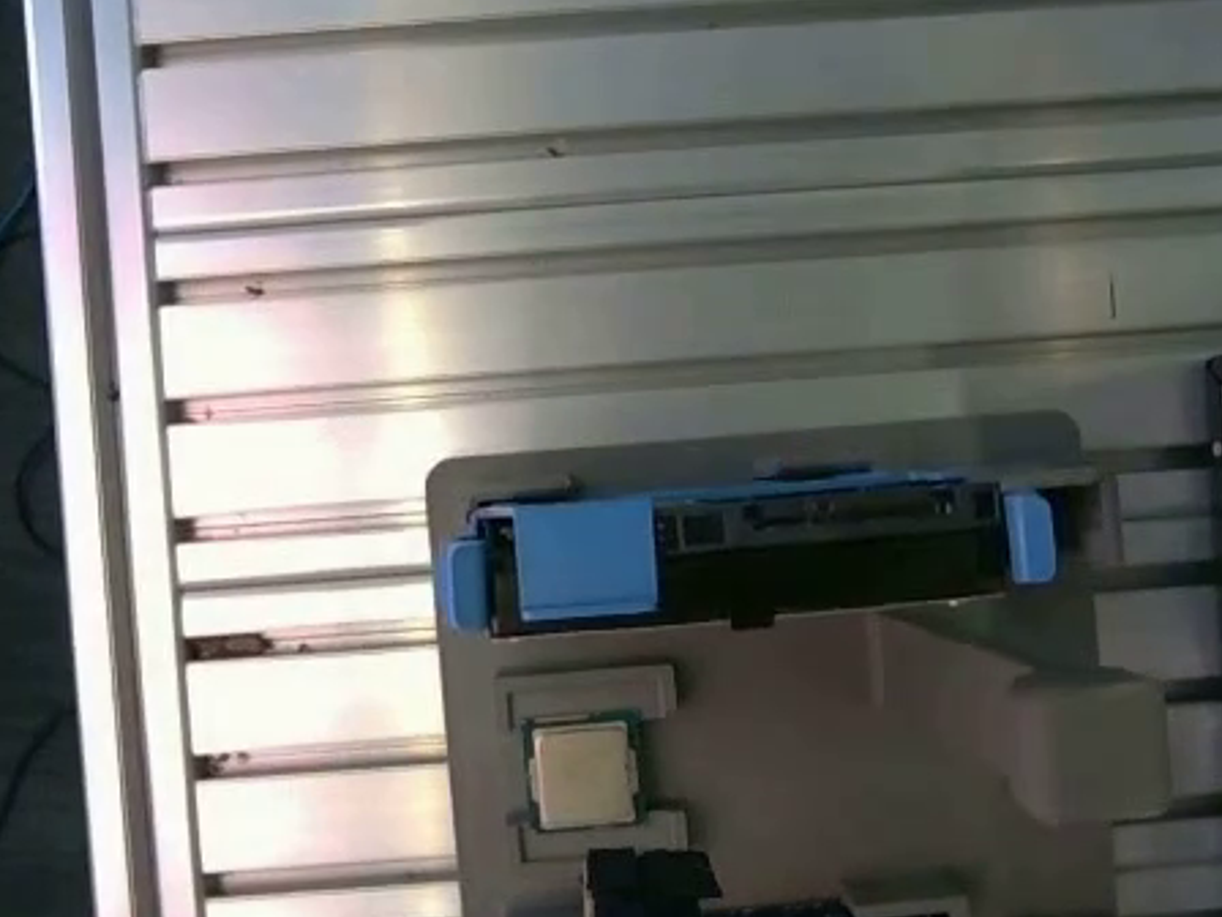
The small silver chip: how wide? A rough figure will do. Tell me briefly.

Edge to edge, the small silver chip spans 3 cm.

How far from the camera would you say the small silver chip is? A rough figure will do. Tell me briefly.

The small silver chip is at a depth of 34 cm.

